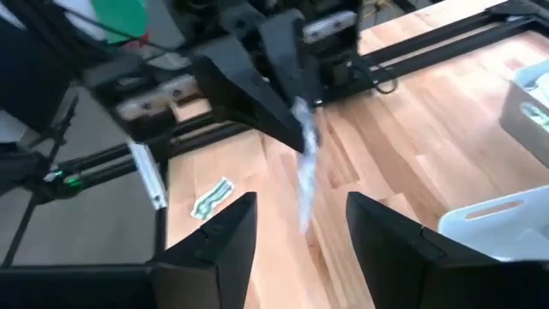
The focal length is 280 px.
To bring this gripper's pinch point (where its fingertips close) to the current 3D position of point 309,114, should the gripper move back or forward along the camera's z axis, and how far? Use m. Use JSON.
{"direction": "forward", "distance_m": 0.040}

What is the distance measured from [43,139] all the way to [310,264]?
2.828 m

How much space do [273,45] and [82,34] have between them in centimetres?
32.8

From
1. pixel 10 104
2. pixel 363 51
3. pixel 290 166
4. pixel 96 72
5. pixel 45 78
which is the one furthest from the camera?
pixel 45 78

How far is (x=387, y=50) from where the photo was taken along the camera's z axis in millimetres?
551

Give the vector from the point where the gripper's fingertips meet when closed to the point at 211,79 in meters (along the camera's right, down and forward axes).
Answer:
(-0.051, -0.063, 0.054)

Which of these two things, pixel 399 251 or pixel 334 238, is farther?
pixel 334 238

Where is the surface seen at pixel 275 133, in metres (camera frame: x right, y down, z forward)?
(-0.002, -0.012, 0.155)

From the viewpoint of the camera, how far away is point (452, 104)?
1.491 feet

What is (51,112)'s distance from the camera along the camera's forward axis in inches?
95.08

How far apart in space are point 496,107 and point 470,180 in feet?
0.481

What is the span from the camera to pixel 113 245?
145.5 cm

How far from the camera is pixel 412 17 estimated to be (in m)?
0.612

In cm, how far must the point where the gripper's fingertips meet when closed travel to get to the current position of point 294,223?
30.2

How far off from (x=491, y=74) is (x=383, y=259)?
0.543m

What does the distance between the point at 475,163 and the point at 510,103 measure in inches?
3.64

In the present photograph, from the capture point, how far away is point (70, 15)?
1.134ft

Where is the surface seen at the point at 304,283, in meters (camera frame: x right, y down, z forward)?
(0.030, 0.162, 0.348)

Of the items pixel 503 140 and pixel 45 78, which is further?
pixel 45 78

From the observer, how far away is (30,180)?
1.678ft

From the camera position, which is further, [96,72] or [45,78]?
[45,78]

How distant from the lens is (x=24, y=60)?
2.226 m

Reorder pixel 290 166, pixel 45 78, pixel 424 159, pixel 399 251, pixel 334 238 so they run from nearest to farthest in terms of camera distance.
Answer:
pixel 399 251
pixel 334 238
pixel 424 159
pixel 290 166
pixel 45 78

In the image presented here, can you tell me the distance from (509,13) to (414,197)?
432mm

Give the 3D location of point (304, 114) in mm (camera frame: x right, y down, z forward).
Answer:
(13, -21, 146)

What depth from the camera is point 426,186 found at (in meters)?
0.383

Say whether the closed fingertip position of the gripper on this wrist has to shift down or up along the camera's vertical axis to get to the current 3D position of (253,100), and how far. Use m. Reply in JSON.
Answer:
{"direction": "up", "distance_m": 0.048}
